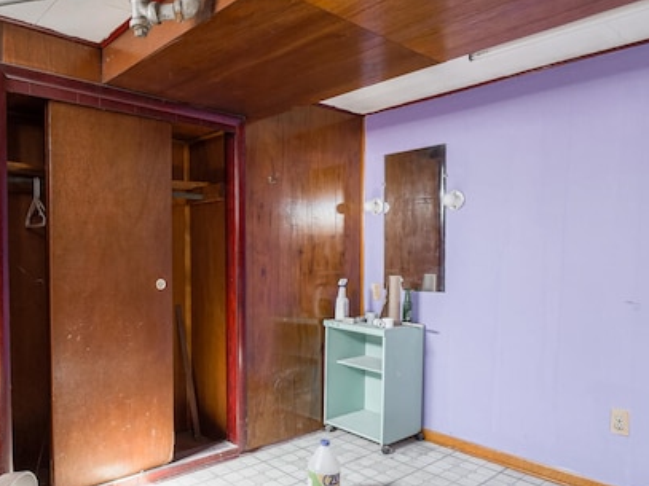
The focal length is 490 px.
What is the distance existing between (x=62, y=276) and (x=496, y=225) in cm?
234

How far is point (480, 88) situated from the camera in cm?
302

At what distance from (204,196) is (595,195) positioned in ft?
7.13

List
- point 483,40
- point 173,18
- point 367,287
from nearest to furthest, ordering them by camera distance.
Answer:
point 173,18 < point 483,40 < point 367,287

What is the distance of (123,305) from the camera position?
2.33m

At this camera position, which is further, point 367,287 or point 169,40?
point 367,287

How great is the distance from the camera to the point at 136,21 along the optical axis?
63.9 inches

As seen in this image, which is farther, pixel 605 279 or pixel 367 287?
pixel 367 287

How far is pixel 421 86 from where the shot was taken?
119 inches

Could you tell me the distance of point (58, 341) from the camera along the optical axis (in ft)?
6.90

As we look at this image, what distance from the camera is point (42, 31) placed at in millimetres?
2054

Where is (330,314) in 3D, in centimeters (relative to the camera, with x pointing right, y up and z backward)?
(3, -50, -335)

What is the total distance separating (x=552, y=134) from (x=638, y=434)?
60.1 inches

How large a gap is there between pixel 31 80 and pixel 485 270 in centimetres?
255

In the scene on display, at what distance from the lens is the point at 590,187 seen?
263 centimetres

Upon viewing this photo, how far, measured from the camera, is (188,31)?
67.0 inches

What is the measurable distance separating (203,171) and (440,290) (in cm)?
173

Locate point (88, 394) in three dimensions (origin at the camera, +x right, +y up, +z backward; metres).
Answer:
(-1.13, -0.73, -2.19)

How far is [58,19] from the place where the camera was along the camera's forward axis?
1969mm

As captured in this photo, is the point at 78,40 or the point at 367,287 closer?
the point at 78,40

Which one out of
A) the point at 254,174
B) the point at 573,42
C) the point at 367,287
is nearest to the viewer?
the point at 573,42

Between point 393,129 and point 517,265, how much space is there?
1.22m

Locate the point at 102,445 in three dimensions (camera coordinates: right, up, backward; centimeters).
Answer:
(-109, -99, -224)
